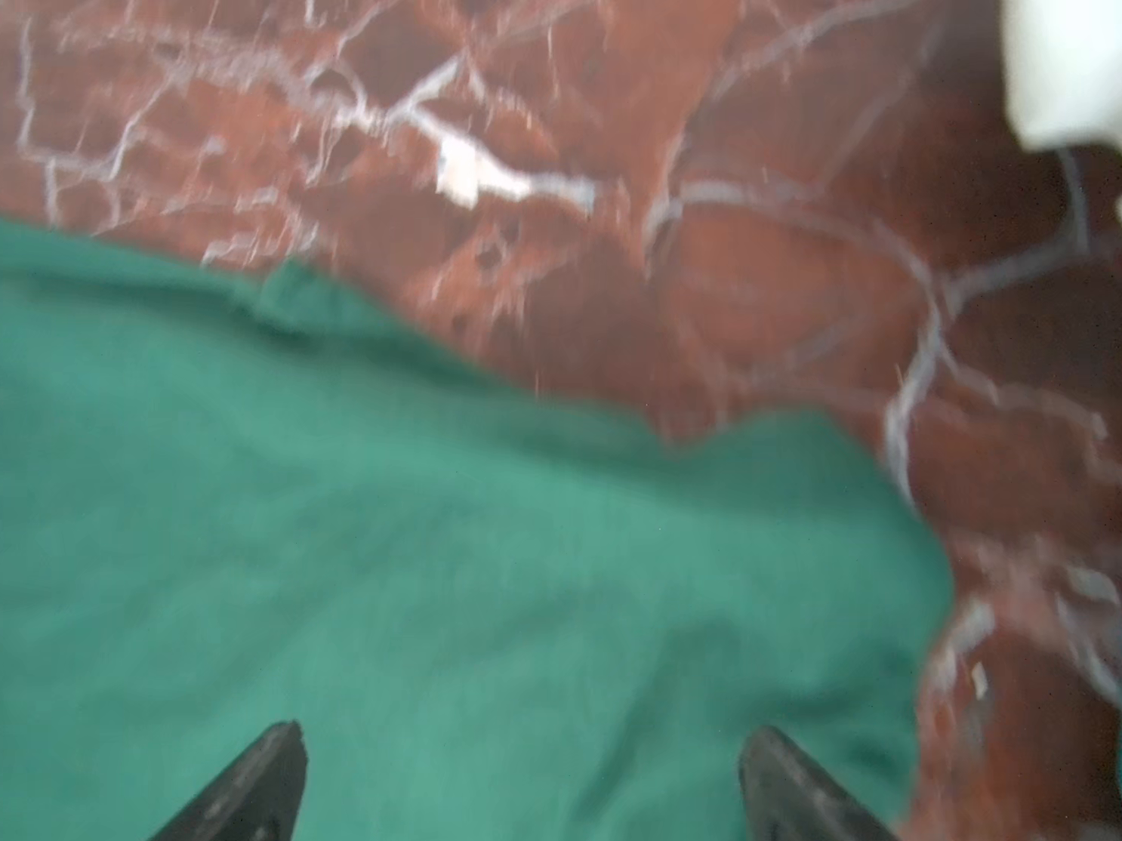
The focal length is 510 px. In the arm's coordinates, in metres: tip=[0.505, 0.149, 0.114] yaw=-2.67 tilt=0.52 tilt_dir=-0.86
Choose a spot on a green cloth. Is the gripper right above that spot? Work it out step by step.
Green cloth: at (179, 511)
Going straight down, the gripper lands at: (546, 605)
Error right in the image ≈ -0.153 m
Error up in the image ≈ 0.033 m
Image right, in the arm's axes = (cos(yaw), sin(yaw)) = (cos(-2.67), sin(-2.67)) = (-0.891, -0.454)
Image up, in the arm's axes = (-sin(yaw), cos(yaw)) = (0.454, -0.891)
Move = error right × image right + error up × image up = -0.153 × (-0.891, -0.454) + 0.033 × (0.454, -0.891) = (0.151, 0.040) m
Goal = tip + move = (0.505, 0.149) + (0.151, 0.040) = (0.656, 0.189) m
Length of the move = √(0.151² + 0.040²) = 0.156 m
Lined up (within 0.02 m)? 0.156 ≥ 0.02, so no
